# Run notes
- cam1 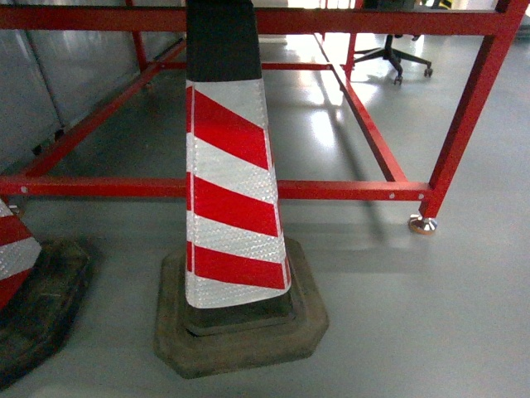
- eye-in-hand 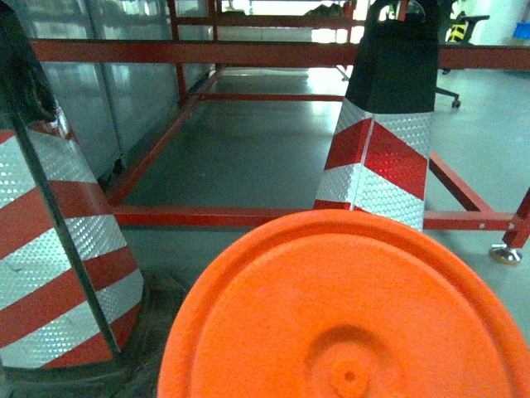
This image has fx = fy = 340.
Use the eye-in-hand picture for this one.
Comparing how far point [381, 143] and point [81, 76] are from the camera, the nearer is point [381, 143].
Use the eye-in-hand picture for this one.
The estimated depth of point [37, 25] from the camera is 889 mm.
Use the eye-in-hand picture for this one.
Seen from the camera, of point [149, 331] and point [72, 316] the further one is point [149, 331].
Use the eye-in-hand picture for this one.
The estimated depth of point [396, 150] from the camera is 482 mm.
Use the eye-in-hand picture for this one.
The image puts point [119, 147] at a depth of 1355 mm.
